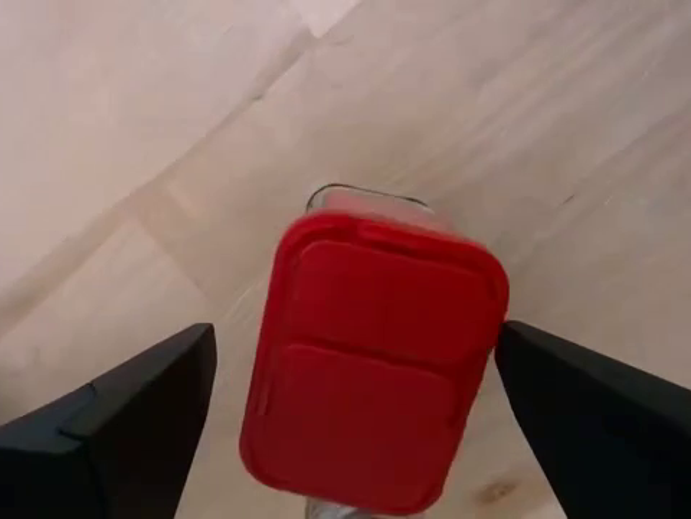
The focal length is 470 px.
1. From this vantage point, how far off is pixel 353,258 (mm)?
91 mm.
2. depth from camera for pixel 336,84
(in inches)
6.3 in.
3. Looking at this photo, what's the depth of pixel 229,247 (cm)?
17.4 cm.
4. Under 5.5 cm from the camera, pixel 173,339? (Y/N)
N.
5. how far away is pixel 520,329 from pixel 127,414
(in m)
0.076 m.
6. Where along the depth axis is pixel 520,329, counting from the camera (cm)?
9.9 cm.
